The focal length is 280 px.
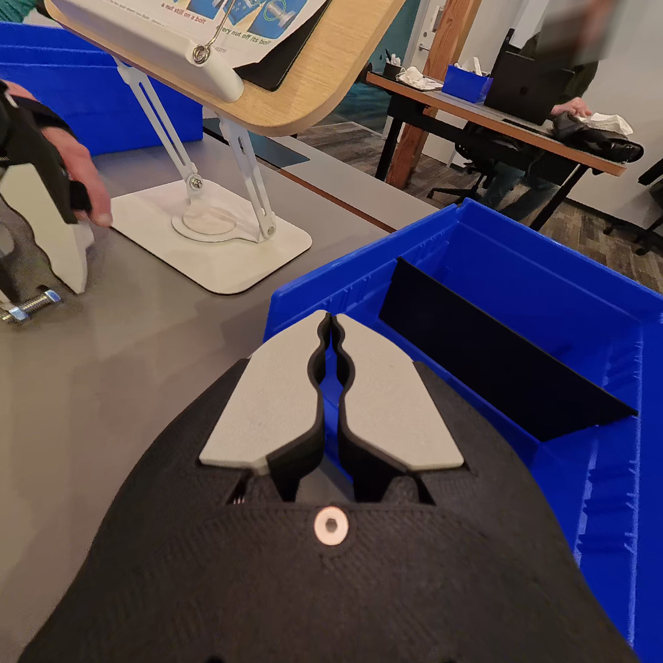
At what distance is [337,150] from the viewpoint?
10.006 ft

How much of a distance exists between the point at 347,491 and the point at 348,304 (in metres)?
0.137

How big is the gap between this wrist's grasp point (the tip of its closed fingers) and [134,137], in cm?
51.5

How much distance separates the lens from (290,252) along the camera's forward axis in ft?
1.146

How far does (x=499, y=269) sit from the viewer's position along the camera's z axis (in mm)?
322

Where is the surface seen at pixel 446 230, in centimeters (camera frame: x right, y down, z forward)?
(12.7, -11.2, 30.8)

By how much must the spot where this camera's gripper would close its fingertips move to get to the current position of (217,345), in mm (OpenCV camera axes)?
(-101, 20, 101)

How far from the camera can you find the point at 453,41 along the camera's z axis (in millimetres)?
1927

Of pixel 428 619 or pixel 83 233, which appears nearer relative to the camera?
pixel 428 619

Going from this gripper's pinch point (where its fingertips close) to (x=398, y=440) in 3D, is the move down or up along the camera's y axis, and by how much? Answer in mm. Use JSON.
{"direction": "down", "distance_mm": 35}

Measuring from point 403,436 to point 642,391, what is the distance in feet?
0.779

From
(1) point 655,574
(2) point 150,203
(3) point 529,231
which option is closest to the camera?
(1) point 655,574

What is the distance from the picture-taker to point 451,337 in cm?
25.1

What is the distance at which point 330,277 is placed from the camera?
0.185 metres

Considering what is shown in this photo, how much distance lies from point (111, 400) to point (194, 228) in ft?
0.710

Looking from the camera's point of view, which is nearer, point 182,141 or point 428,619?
point 428,619

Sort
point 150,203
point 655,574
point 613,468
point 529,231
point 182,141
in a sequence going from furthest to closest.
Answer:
1. point 182,141
2. point 150,203
3. point 529,231
4. point 613,468
5. point 655,574

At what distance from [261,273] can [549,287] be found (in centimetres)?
31.3

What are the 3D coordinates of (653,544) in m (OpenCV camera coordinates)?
(0.144, 0.095, 0.124)

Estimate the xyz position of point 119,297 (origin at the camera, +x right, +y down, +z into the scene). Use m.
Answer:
(-0.196, -0.031, 0.257)

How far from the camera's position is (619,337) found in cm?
26.9

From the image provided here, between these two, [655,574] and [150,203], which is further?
[150,203]

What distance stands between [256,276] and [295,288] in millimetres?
164

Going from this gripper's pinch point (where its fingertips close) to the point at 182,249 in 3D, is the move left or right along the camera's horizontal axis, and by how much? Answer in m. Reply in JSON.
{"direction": "left", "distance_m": 0.168}

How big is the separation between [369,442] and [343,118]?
494.7 centimetres

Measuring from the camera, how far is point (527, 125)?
1291 millimetres

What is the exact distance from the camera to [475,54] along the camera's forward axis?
2.851 meters
